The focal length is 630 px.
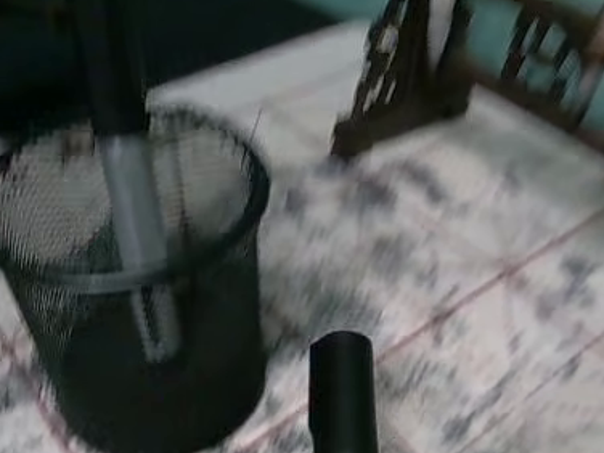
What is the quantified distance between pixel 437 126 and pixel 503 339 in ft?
0.464

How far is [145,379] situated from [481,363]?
0.123 meters

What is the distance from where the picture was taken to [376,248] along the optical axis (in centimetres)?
27.8

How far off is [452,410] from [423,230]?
9.2 cm

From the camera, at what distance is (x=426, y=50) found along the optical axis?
337mm

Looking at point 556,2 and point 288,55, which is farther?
point 288,55

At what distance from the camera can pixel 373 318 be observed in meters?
0.250

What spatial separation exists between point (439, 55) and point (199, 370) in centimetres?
21.3

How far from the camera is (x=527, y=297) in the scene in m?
0.257

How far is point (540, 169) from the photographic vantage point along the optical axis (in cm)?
31.8

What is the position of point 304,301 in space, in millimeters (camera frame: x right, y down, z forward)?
(1, 31, 257)

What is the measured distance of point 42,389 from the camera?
0.746ft

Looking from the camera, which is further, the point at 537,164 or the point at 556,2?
the point at 537,164

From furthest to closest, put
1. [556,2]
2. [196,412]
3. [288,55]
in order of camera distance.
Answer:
1. [288,55]
2. [556,2]
3. [196,412]

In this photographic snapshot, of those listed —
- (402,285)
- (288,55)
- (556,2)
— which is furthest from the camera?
(288,55)

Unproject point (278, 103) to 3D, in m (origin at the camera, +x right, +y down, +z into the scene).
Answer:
(-0.013, -0.068, 0.360)

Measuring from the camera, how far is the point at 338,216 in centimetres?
29.3

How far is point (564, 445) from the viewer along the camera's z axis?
210 millimetres

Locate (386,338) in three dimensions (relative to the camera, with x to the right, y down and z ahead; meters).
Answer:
(0.033, 0.044, 0.243)

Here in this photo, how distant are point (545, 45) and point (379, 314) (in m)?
0.161

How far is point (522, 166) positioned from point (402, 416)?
0.522ft

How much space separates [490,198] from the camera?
302 mm

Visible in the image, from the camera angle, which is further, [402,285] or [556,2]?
[556,2]
